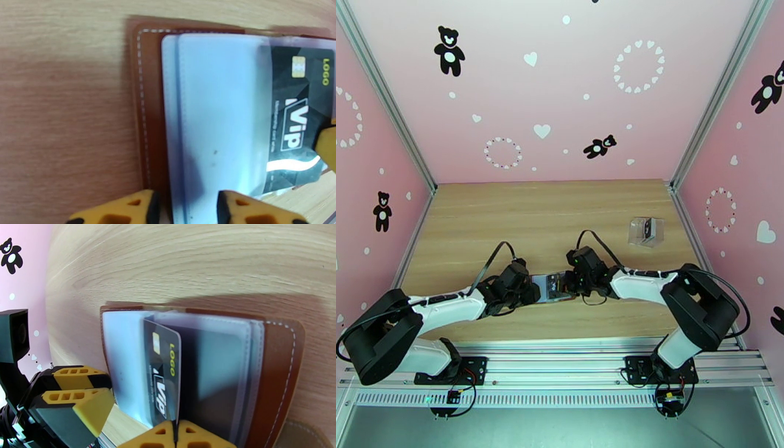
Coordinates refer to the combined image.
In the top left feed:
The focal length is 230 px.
For the TCP to reach the black credit card @ x=296, y=101, what translation is needed in the TCP frame? 60mm right; 25mm up; 39mm forward
